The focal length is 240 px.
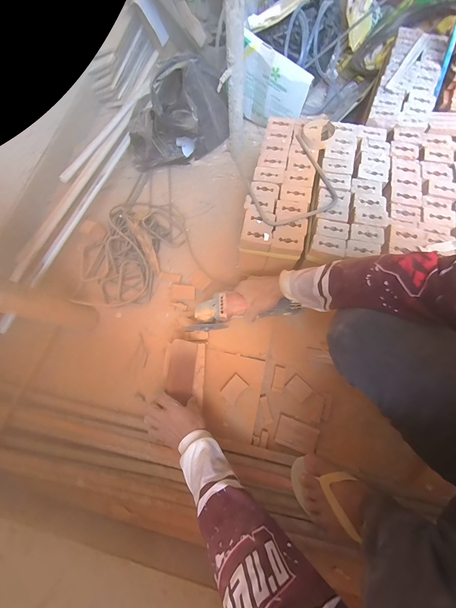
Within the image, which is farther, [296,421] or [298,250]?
[296,421]

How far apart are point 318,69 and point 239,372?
990mm

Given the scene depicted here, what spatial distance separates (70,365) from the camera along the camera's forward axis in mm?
634

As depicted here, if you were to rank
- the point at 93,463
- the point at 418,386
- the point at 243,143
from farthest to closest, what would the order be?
the point at 243,143, the point at 93,463, the point at 418,386

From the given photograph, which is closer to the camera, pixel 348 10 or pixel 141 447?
pixel 141 447

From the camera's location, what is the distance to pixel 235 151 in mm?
819

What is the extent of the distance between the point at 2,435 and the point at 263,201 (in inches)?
31.32

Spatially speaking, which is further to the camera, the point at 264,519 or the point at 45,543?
the point at 45,543

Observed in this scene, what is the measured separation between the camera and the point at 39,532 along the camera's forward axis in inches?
17.94

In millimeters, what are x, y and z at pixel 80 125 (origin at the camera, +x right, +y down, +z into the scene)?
(-525, -637, 852)

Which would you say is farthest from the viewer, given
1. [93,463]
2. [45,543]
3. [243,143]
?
[243,143]

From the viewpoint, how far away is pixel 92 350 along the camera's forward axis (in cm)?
65.1

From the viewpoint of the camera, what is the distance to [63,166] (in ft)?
2.840

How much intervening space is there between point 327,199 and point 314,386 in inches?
17.43

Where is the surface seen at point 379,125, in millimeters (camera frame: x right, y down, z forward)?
(357, -422, 562)

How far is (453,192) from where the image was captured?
49.9 centimetres

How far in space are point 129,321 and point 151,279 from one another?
0.434 feet

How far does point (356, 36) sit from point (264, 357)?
1167mm

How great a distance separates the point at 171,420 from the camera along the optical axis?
0.463 m

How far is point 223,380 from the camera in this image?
62.5cm

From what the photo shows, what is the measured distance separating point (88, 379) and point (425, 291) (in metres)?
0.725

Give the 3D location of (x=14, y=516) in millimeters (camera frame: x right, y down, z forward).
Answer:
(-429, 429, 481)

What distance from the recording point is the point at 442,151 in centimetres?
53.1
